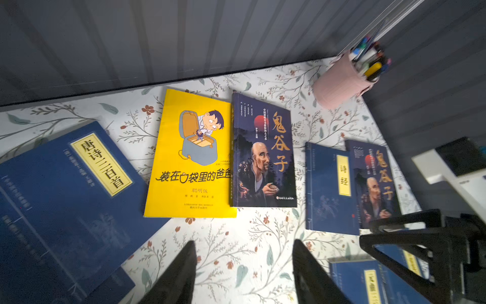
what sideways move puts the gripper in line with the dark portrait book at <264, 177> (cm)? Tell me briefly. 4.1cm right.
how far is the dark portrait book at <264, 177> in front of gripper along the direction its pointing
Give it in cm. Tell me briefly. Looks like 21.0cm.
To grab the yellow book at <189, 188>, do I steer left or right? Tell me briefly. Left, that's it.
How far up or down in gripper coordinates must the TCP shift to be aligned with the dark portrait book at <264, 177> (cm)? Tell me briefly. Go 10.2cm down.
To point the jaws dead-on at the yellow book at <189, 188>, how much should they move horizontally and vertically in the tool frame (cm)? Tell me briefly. Move 8.7cm left and 8.8cm down.
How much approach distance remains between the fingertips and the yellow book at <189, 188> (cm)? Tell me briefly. About 16.2cm.
